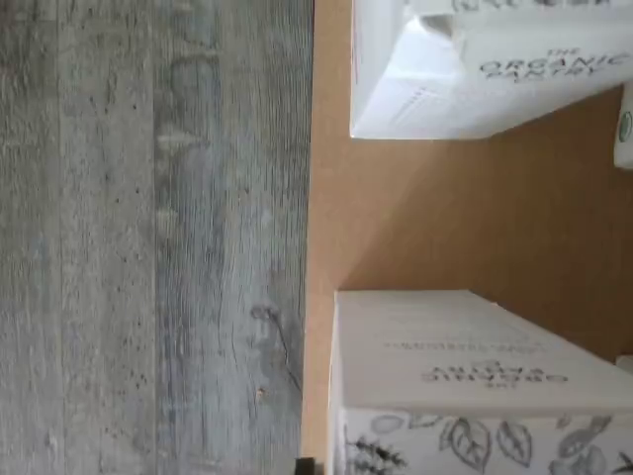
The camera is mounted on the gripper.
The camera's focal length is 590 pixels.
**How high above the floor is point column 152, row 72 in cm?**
approx. 0.0 centimetres

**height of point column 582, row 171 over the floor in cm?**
approx. 7.7 centimetres

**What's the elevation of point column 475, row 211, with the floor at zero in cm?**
approx. 7.4 centimetres

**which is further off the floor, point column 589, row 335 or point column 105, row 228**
point column 589, row 335

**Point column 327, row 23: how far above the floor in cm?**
approx. 7.0 centimetres

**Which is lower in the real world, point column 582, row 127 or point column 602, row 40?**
point column 582, row 127

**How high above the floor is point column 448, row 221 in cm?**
approx. 7.3 centimetres

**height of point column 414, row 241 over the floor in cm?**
approx. 7.3 centimetres

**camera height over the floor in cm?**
approx. 36.1 centimetres

